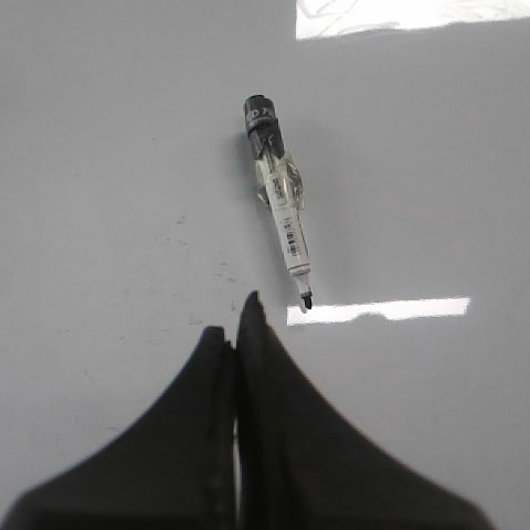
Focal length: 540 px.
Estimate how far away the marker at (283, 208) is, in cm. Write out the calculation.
True size ≈ 12.2 cm
Endpoints: (262, 96), (301, 299)
Apparent size = √((301 − 262)² + (299 − 96)²) = 207 px
Distance from the camera = focal length × true size / apparent size = 540 × 12.2 / 207 = 31.8 cm
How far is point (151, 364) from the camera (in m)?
0.334
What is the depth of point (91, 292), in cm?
34.4
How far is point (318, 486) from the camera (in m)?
0.062
